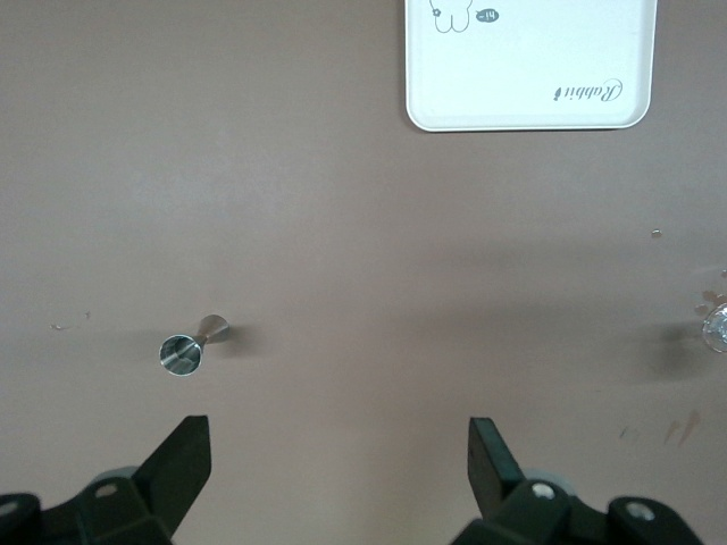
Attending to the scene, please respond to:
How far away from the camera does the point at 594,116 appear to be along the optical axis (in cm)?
56.1

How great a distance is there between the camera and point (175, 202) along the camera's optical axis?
1.896 ft

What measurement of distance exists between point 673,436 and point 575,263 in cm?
29.4

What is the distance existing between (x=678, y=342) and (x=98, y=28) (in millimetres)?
871

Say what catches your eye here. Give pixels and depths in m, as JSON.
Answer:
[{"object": "jigger", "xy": [191, 344], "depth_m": 0.519}]

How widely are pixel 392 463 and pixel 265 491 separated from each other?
0.189 metres

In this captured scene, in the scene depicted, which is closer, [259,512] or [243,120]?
[243,120]

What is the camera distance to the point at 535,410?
620mm

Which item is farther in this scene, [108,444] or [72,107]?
[108,444]

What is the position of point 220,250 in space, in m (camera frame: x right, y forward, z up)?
(-0.195, 0.587, 0.036)

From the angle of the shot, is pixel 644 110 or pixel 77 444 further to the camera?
pixel 77 444

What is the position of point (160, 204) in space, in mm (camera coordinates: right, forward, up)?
(-272, 578, 96)

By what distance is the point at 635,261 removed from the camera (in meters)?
0.591

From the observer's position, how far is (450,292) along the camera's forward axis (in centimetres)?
59.6

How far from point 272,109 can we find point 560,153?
0.378m

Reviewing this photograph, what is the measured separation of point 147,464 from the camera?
0.389ft

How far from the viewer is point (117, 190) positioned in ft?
1.887

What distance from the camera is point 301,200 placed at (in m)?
0.578
